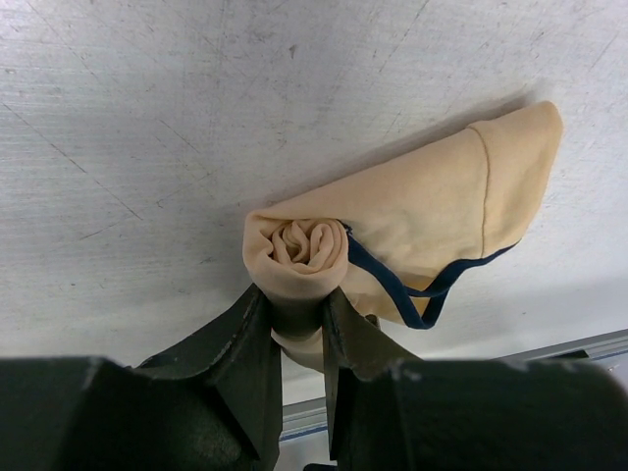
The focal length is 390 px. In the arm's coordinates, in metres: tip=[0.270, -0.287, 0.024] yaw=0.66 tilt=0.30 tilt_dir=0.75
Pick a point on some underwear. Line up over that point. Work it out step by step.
Underwear: at (432, 210)
Where the gripper would land: (299, 284)
Offset right in the image ≈ 0.053 m
Offset up in the image ≈ 0.024 m
Image right, in the arm's axes = (cos(yaw), sin(yaw)) = (cos(0.66), sin(0.66)) = (0.790, 0.613)
Image up, in the arm's axes = (-sin(yaw), cos(yaw)) = (-0.613, 0.790)
Move = offset right × image right + offset up × image up = 0.053 × (0.790, 0.613) + 0.024 × (-0.613, 0.790) = (0.027, 0.051) m
Target = tip + move = (0.270, -0.287) + (0.027, 0.051) = (0.297, -0.236) m
Distance to move = √(0.027² + 0.051²) = 0.058 m
Lined up to begin with (within 0.02 m)? 0.058 ≥ 0.02, so no
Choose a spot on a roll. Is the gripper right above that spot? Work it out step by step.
Roll: at (299, 250)
Where the gripper would land: (299, 284)
Offset right in the image ≈ 0.000 m
Offset up in the image ≈ 0.025 m
Image right, in the arm's axes = (cos(yaw), sin(yaw)) = (cos(0.66), sin(0.66)) = (0.790, 0.613)
Image up, in the arm's axes = (-sin(yaw), cos(yaw)) = (-0.613, 0.790)
Move = offset right × image right + offset up × image up = 0.000 × (0.790, 0.613) + 0.025 × (-0.613, 0.790) = (-0.015, 0.020) m
Target = tip + move = (0.270, -0.287) + (-0.015, 0.020) = (0.255, -0.267) m
Distance to move = √((-0.015)² + 0.020²) = 0.025 m
Lined up (within 0.02 m)? 0.025 ≥ 0.02, so no
